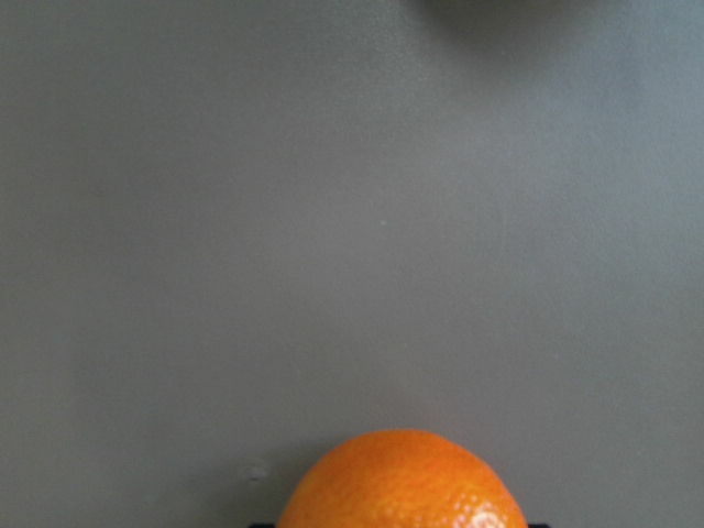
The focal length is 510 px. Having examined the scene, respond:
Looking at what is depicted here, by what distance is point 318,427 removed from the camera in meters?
0.17

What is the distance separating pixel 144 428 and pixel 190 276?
51mm

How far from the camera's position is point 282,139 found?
0.17 meters

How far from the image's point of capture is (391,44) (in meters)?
0.17

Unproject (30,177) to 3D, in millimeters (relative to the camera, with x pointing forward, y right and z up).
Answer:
(168, -107, 28)

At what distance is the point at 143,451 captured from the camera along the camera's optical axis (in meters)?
0.16

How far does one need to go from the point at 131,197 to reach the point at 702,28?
0.21 meters

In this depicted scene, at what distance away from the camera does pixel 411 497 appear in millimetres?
124

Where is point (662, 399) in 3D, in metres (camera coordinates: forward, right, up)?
(0.172, 0.105, -0.047)

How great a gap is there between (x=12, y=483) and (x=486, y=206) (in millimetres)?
180

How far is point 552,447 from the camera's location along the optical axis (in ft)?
0.56

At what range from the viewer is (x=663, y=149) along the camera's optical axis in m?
0.18

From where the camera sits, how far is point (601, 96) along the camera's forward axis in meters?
0.18

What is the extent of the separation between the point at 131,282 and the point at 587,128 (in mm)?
164

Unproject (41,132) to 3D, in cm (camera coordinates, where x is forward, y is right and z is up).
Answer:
(16.9, -10.4, 4.3)

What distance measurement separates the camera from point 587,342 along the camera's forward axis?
17.2 centimetres

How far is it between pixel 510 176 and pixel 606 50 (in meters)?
0.06

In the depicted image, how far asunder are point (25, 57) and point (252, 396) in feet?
0.45
